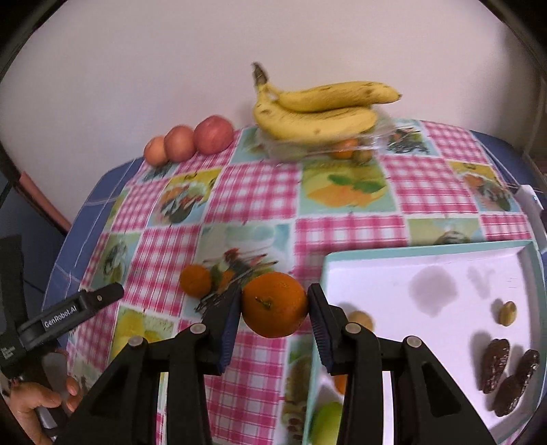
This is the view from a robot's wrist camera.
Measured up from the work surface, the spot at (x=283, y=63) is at 109 mm.
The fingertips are 65 mm off the work surface.
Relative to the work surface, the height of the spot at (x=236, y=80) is 95 mm.
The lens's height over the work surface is 191 mm.
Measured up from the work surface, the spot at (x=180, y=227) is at 0 mm.
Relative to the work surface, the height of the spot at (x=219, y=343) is 120 mm.
